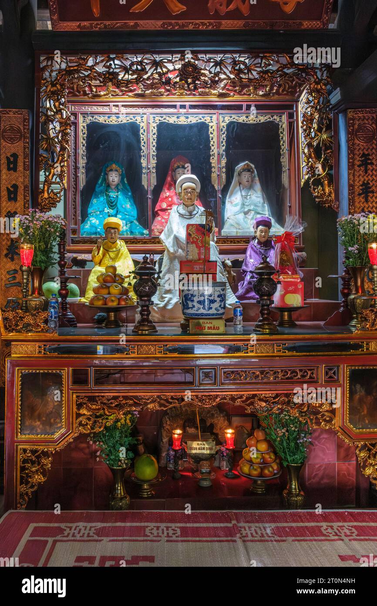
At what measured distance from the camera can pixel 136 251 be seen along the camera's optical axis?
584 cm

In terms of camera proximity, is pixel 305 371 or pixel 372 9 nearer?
pixel 305 371

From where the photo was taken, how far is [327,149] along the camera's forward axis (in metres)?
4.58

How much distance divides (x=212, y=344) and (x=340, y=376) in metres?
1.00

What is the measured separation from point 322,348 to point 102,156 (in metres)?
4.16

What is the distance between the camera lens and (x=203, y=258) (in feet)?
11.6

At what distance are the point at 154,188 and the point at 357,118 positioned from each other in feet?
9.18

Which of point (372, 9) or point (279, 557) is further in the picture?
point (372, 9)

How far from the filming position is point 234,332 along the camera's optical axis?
347 centimetres

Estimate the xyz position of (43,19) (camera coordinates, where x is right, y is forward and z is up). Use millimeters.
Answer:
(-1905, 5941, 3727)

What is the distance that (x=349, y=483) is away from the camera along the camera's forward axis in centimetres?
402

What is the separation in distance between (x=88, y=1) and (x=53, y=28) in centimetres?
41

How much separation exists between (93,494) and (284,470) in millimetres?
1730

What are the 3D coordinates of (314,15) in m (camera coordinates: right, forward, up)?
(1.20, 4.32, 2.74)

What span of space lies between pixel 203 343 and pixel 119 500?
1.48 meters

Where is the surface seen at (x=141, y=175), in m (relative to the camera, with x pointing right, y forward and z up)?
(-0.64, 6.13, 1.74)

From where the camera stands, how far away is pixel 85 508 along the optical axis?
374cm

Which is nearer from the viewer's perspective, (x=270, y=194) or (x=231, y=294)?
(x=231, y=294)

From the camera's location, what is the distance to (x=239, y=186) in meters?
6.18

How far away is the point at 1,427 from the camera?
4.15m

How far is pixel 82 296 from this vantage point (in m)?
5.15
